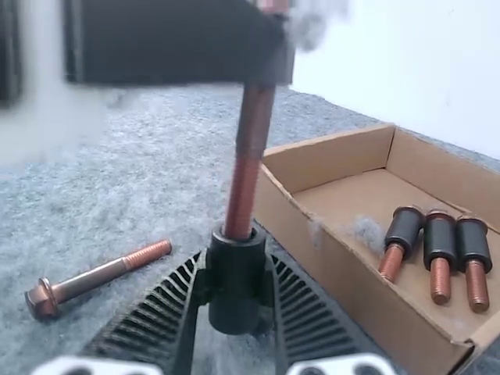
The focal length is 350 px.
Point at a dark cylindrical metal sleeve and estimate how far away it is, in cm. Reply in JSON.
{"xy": [408, 218], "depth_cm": 22.8}
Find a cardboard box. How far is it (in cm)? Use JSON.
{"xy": [330, 180], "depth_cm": 27.9}
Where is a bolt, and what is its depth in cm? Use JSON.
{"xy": [473, 249], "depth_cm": 20.8}
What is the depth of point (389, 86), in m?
0.406
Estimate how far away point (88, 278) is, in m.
0.171
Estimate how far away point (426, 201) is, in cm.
27.2
